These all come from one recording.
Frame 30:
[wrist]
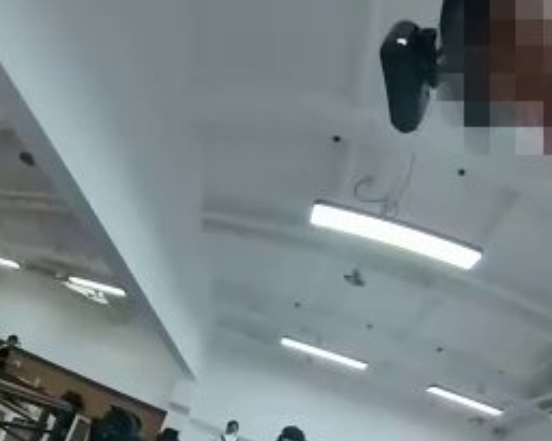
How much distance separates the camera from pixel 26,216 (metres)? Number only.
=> 4.72
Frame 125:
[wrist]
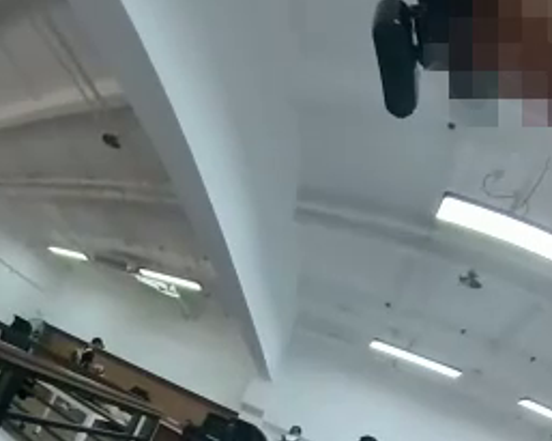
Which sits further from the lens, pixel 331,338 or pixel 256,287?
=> pixel 331,338
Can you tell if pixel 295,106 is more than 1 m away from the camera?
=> Yes
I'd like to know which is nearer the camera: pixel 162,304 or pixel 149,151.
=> pixel 149,151
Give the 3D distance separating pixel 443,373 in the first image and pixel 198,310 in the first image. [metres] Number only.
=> 4.28
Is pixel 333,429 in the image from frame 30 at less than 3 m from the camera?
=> No
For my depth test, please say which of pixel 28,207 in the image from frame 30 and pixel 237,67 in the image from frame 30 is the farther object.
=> pixel 28,207 in the image from frame 30
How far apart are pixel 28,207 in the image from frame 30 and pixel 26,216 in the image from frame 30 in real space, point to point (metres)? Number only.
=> 0.54
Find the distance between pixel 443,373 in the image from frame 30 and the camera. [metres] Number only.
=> 5.27
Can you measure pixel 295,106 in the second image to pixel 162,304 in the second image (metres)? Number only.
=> 4.31
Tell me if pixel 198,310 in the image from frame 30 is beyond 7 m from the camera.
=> No
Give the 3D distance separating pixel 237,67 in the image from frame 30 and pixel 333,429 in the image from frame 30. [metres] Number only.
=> 5.27
